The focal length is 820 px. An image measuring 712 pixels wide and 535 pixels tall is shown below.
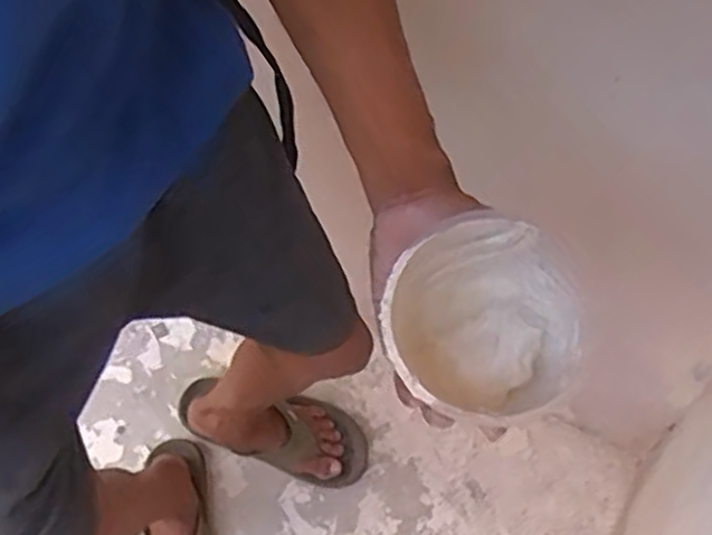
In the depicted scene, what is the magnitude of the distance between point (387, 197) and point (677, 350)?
0.555 m

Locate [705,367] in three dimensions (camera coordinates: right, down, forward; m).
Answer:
(0.376, 0.108, 0.873)

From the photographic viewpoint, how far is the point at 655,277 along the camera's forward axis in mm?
841

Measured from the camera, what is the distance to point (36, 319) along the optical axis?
55.2 centimetres

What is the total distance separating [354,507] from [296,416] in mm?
151

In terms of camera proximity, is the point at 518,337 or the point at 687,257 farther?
the point at 687,257

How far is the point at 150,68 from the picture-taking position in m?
0.487

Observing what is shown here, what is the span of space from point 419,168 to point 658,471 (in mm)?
621

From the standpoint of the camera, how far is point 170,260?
1.996 ft

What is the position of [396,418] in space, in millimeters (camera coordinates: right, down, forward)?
(60, 224, 1216)

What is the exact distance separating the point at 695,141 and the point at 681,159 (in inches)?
1.01

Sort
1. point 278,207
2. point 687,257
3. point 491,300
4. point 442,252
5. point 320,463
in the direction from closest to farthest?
1. point 442,252
2. point 491,300
3. point 278,207
4. point 687,257
5. point 320,463

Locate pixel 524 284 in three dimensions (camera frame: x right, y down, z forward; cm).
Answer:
(9.8, 1.0, 47.1)

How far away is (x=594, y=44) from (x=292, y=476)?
72.9 cm

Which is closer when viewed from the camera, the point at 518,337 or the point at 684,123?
the point at 518,337

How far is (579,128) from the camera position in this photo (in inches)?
31.45

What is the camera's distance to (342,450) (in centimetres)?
117.0

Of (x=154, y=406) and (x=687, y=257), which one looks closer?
(x=687, y=257)

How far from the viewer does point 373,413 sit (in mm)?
1209

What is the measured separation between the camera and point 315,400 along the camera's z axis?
1.199 metres

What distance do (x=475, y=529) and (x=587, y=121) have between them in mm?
616

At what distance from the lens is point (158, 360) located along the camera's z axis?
49.85 inches

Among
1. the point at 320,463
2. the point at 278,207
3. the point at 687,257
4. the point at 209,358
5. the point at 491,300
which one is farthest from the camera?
the point at 209,358
